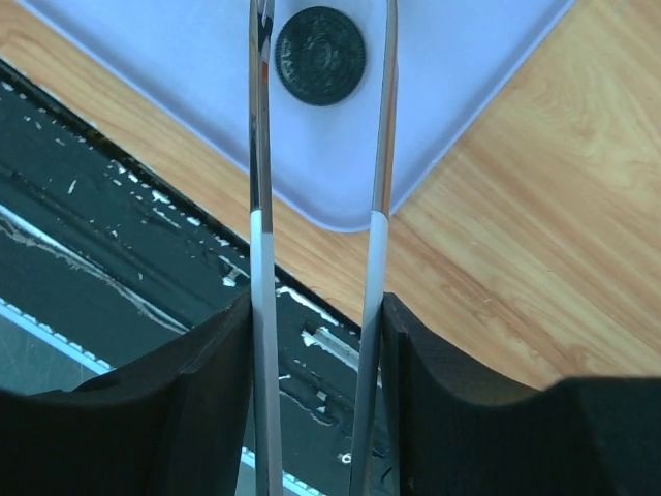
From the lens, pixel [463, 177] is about 251 millimetres away.
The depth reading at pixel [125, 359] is 289 millimetres.
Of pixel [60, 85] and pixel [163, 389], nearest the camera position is pixel [163, 389].
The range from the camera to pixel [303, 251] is 267 millimetres.
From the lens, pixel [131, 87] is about 224 millimetres away.
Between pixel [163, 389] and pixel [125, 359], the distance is 247 millimetres.
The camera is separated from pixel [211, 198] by 257 millimetres.
